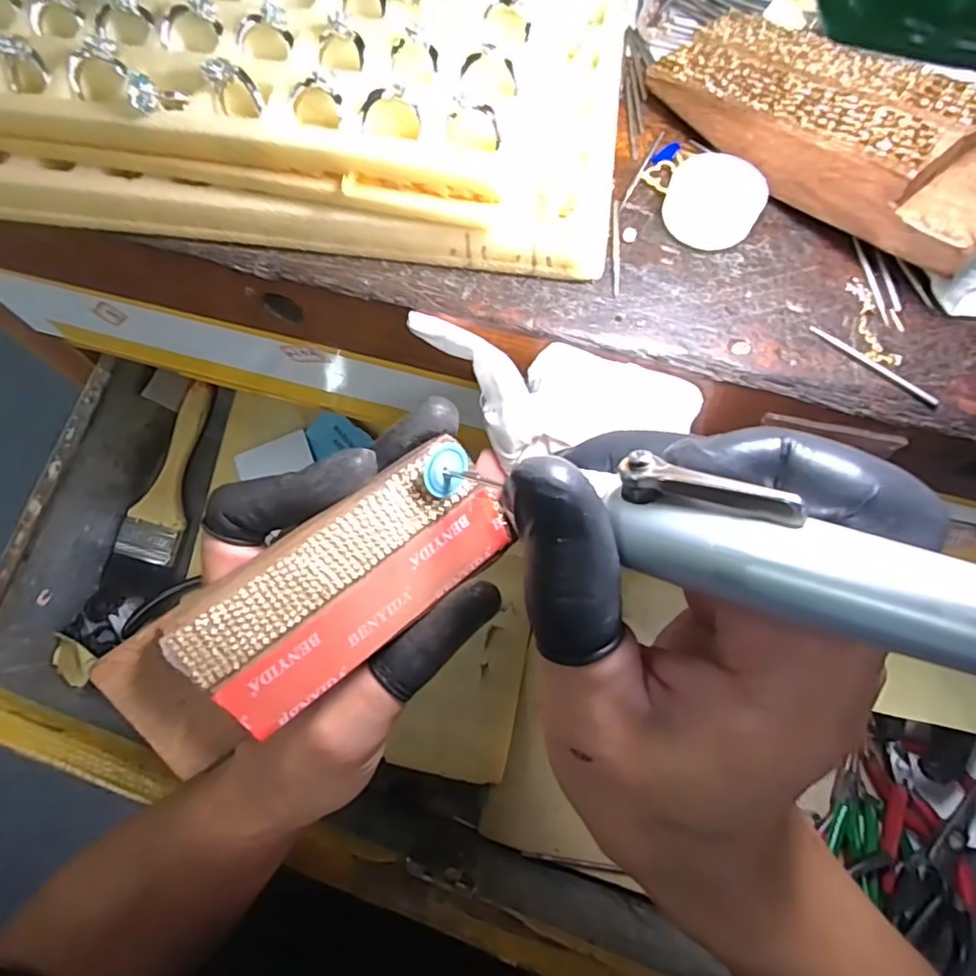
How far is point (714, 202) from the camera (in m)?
0.19
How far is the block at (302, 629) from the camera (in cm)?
18.3
